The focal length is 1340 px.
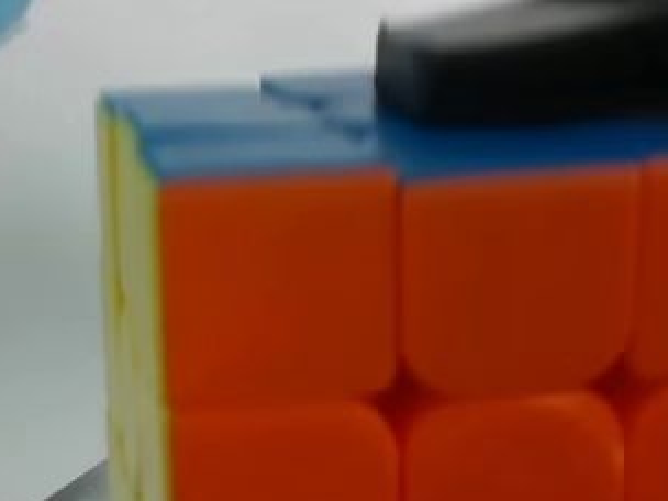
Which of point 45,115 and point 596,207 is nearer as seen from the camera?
point 596,207

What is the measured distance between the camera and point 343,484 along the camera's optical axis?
0.106 meters

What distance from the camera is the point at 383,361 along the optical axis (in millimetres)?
104

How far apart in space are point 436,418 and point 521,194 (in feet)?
0.061

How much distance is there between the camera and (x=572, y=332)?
10.7 cm

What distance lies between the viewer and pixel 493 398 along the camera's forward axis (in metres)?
0.107

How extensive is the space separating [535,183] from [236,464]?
0.031 metres

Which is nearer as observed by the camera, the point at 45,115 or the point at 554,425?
the point at 554,425

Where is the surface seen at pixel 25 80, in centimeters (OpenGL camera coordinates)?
(-10.4, 5.8, -45.0)

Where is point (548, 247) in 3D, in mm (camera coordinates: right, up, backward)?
(16, 0, -105)

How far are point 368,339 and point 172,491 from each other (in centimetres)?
1.9

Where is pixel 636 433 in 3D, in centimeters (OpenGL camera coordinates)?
(2.4, -1.5, -11.0)

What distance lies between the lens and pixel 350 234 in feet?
0.331

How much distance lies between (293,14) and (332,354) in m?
0.470

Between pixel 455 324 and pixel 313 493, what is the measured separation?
1.7 cm

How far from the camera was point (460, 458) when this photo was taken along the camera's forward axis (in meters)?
0.107

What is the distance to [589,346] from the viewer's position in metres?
0.107

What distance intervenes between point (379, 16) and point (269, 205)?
1.703 feet

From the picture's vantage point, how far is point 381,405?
10.6 centimetres

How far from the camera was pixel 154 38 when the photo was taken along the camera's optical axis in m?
0.498
